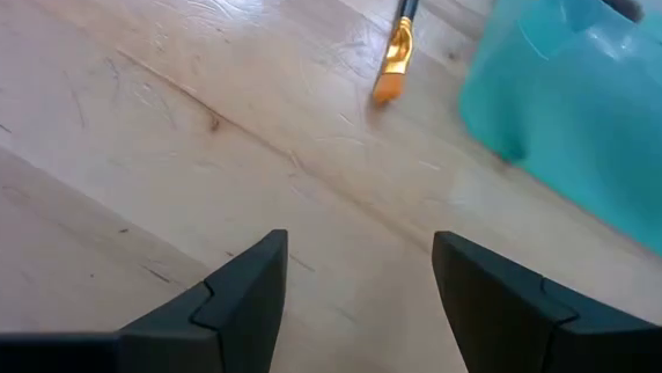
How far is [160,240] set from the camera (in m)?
0.090

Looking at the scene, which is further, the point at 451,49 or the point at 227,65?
the point at 451,49

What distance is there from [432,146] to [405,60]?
32 mm

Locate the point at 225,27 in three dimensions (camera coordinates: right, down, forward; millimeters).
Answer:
(-33, -50, 119)

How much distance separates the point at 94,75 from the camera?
10.1 centimetres

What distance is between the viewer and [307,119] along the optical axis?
0.113 meters

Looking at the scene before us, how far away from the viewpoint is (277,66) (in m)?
0.118

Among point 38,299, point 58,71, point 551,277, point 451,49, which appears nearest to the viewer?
point 38,299

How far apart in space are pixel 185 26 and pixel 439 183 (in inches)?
3.64

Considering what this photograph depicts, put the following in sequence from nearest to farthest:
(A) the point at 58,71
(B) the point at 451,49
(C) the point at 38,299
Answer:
(C) the point at 38,299, (A) the point at 58,71, (B) the point at 451,49

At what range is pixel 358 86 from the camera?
4.96 inches

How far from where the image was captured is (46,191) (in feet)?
0.282

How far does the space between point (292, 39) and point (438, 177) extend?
0.216 feet

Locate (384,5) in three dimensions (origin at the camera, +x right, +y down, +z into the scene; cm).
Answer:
(2.2, -7.4, 15.3)

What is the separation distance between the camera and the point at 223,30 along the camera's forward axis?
0.387ft

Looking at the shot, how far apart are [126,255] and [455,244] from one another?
0.263ft

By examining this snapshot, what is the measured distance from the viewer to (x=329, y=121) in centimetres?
11.6

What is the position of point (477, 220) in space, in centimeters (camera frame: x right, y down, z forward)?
(4.7, 1.1, 12.1)

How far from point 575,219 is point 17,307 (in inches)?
6.55

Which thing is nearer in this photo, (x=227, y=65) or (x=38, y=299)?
(x=38, y=299)

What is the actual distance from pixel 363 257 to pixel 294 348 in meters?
0.029

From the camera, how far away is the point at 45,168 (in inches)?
3.46
